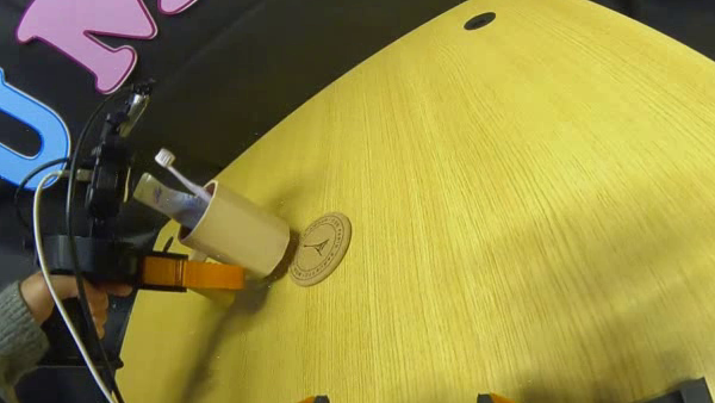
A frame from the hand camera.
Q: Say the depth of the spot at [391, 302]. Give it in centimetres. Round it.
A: Roughly 28 centimetres.
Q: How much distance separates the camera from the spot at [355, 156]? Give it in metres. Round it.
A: The camera is 0.47 metres from the spot at [355, 156].
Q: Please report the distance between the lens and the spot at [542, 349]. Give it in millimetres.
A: Roughly 175 millimetres.
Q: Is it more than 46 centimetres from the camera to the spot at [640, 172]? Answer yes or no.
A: no
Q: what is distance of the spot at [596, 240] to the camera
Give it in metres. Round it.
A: I'd estimate 0.19 metres.
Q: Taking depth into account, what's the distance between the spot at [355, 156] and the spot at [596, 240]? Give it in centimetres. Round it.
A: I'd say 32 centimetres.
